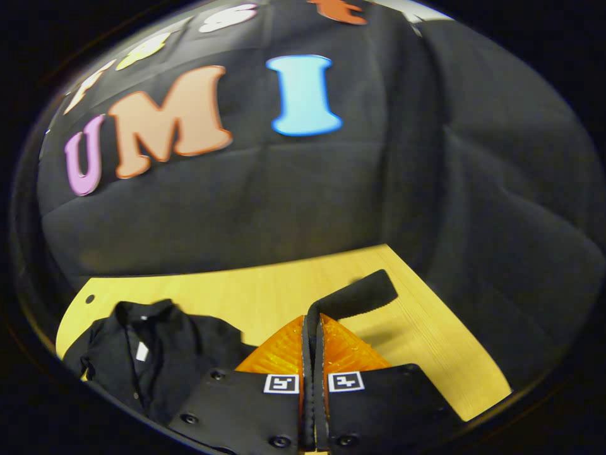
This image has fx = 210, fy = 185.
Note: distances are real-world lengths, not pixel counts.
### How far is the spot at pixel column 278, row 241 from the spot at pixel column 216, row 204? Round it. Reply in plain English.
Straight-line distance, the spot at pixel column 278, row 241 to the spot at pixel column 216, row 204: 9 in.

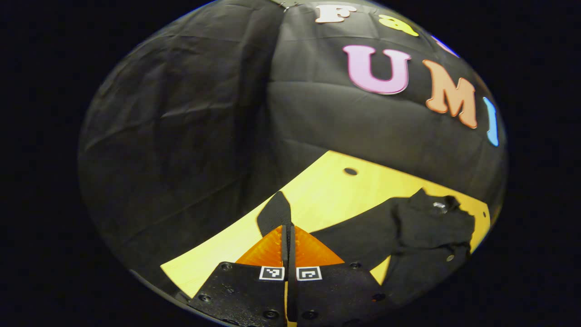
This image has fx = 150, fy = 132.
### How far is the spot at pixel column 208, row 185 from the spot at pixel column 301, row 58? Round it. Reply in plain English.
Straight-line distance, the spot at pixel column 208, row 185 to the spot at pixel column 301, row 58: 31 in.

